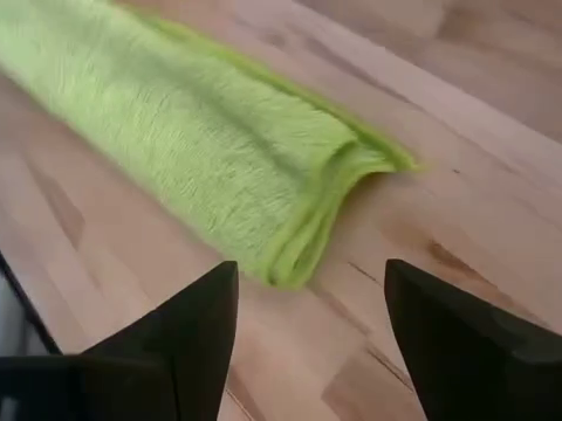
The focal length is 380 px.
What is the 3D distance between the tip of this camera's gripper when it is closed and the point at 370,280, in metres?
0.04

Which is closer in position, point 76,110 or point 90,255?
point 76,110

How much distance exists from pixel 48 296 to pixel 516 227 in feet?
1.12

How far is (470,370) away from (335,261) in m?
0.09

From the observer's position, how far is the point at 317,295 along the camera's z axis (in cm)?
15.9

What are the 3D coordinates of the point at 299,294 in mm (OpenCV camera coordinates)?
(8, 36, 165)

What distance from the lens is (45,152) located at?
0.29 meters

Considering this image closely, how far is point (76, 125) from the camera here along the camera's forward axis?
0.24 m

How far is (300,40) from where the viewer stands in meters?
0.15

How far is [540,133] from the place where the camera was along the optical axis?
0.357ft

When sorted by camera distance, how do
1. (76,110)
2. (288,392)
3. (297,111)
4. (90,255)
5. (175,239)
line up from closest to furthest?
(297,111)
(288,392)
(175,239)
(76,110)
(90,255)

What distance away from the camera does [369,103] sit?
0.14 m

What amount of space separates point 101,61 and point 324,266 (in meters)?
0.17

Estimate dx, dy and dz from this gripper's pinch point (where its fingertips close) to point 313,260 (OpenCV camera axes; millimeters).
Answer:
(4, 2, 47)

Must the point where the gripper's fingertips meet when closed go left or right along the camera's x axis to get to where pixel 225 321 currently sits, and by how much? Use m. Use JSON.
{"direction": "left", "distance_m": 0.022}

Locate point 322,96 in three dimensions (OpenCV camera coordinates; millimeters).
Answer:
(16, -44, 147)

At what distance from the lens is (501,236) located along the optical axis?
118 millimetres

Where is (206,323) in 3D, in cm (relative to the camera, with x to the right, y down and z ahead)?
(-1.4, 2.2, 7.2)

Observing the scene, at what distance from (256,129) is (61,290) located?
238 millimetres

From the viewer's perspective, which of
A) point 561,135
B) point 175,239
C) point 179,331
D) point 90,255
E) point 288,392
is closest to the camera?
point 179,331

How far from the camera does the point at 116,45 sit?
20.8 centimetres

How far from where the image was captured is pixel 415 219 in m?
0.13

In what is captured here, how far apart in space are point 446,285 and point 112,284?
0.744 ft

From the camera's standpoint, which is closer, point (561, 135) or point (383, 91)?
point (561, 135)

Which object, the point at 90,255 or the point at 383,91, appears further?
the point at 90,255

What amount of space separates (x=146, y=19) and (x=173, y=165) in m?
0.08

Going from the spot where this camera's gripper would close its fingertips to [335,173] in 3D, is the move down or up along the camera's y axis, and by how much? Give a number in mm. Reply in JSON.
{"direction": "up", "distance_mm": 33}
